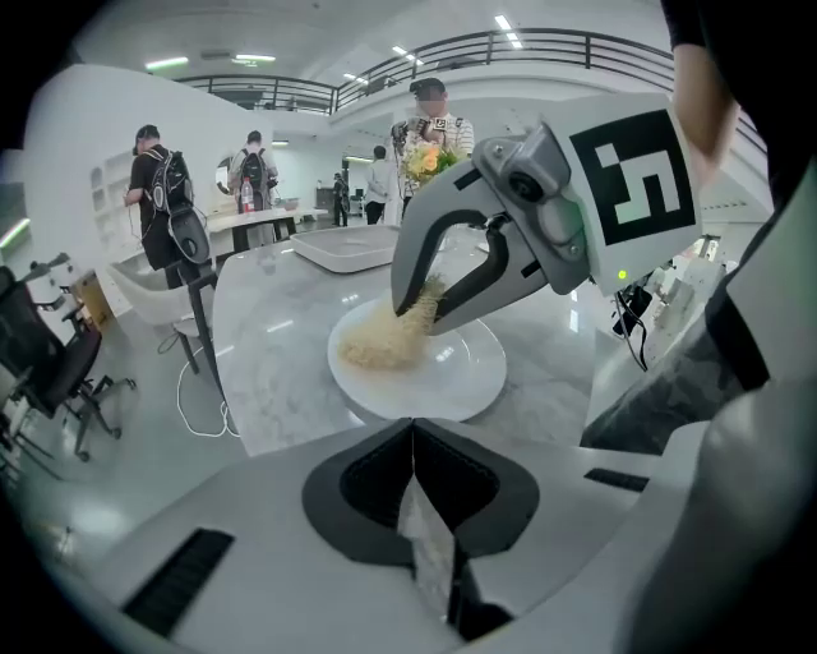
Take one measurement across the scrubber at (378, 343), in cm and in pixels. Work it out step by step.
Actual span ≈ 7.7 cm
Edges: (343, 361), (435, 315)
Apparent span = sqrt((435 - 343)^2 + (361 - 315)^2) = 103 px
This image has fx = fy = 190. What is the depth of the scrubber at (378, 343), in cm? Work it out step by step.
Distance = focal length * actual span / apparent span = 190 * 7.7 / 103 = 14.2 cm
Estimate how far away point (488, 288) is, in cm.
11.9
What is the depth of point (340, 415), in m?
0.114
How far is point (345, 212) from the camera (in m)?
3.686
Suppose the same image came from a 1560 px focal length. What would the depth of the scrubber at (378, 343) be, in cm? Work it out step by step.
Distance = focal length * actual span / apparent span = 1560 * 7.7 / 103 = 116.6 cm
